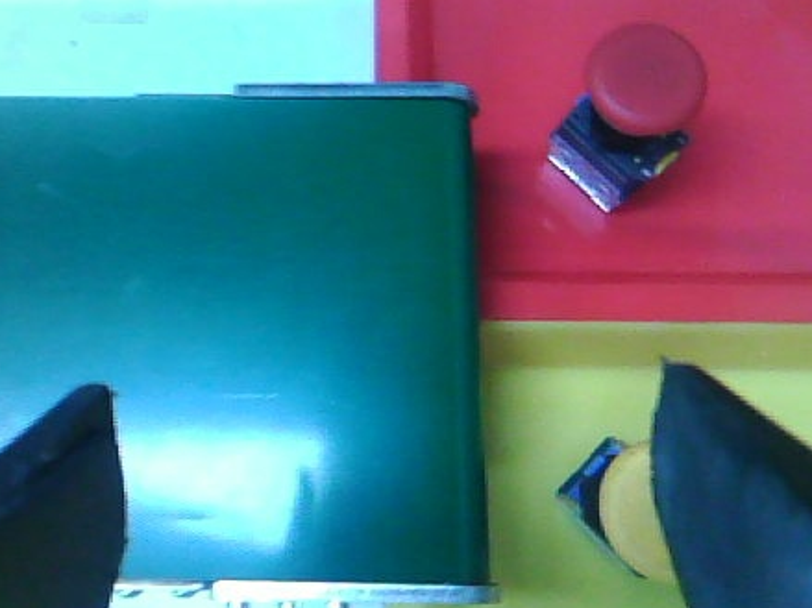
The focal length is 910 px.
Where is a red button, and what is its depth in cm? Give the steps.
Position in the image: (646, 74)
Opposite edges: (589, 80), (705, 80)
Size in pixels = 705 − 589 = 116 px
Actual size ≈ 3.6 cm
Distance = focal length × actual size / size in pixels = 910 × 3.6 / 116 = 28.2 cm
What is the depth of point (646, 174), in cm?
32.0
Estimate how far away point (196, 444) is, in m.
0.266
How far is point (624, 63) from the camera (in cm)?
29.2
